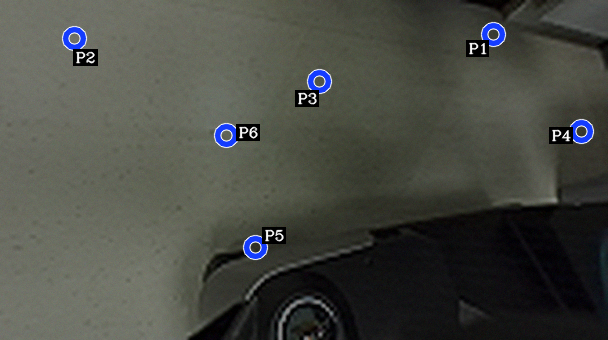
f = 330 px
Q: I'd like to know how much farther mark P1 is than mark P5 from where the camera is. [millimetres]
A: My estimate is 440 mm.
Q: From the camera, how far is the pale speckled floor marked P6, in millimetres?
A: Its depth is about 625 mm.
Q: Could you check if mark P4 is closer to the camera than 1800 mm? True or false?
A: true
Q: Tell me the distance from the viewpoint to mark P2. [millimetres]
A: 589 mm from the camera.
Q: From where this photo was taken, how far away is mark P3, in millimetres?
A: Roughly 737 mm from the viewpoint.
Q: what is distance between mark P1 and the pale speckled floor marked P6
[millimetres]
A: About 903 mm, straight-line.
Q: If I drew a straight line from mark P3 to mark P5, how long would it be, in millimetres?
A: Straight line: 392 mm.
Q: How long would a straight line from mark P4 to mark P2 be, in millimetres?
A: Roughly 1341 mm in a straight line.
